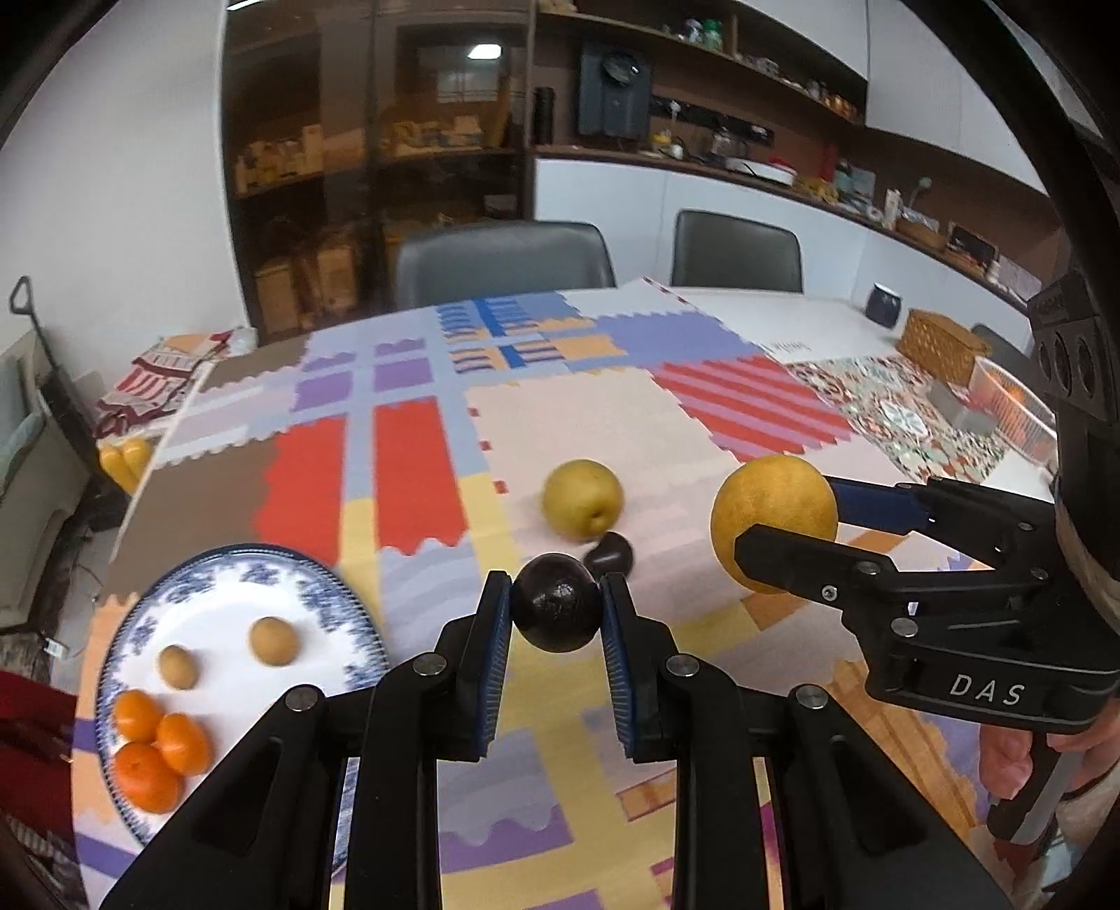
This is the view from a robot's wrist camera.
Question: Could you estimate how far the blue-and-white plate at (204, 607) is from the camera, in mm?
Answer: 191 millimeters.

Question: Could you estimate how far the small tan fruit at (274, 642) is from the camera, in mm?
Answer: 171 millimeters.

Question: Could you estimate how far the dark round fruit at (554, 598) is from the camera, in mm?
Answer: 105 millimeters.

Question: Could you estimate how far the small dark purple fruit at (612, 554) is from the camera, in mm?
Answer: 225 millimeters.

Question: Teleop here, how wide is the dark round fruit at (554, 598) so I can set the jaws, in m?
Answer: 0.023 meters.

